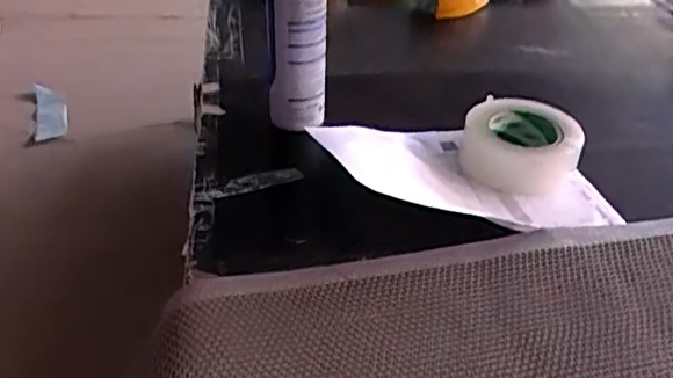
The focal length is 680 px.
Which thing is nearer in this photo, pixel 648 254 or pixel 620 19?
pixel 648 254

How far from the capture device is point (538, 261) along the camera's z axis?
626 millimetres

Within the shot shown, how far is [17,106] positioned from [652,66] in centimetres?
195.7

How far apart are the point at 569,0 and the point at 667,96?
19.07 inches

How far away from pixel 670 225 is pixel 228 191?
44.9 centimetres

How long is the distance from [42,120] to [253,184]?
5.439 feet

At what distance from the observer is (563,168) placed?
72.5 cm

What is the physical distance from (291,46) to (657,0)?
0.78 meters

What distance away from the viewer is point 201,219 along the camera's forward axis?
0.67 metres

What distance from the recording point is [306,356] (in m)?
0.53

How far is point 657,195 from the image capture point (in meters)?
0.75

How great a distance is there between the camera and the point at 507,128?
77.6 cm

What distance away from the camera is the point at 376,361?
0.53 meters

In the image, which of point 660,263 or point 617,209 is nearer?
point 660,263

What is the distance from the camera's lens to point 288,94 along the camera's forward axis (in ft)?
2.54

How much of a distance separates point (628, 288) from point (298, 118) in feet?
1.32

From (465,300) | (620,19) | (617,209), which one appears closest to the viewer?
(465,300)

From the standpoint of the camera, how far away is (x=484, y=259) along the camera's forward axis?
625 millimetres

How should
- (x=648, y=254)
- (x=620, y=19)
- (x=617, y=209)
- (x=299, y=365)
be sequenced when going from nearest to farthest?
(x=299, y=365)
(x=648, y=254)
(x=617, y=209)
(x=620, y=19)

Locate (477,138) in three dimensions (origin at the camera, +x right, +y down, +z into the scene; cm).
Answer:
(15.8, -5.7, 76.2)

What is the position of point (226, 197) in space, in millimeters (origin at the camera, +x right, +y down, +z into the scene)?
(-112, 9, 692)

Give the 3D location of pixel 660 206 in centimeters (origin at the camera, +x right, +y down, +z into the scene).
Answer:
(35.0, 1.9, 73.3)

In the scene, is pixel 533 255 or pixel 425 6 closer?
pixel 533 255
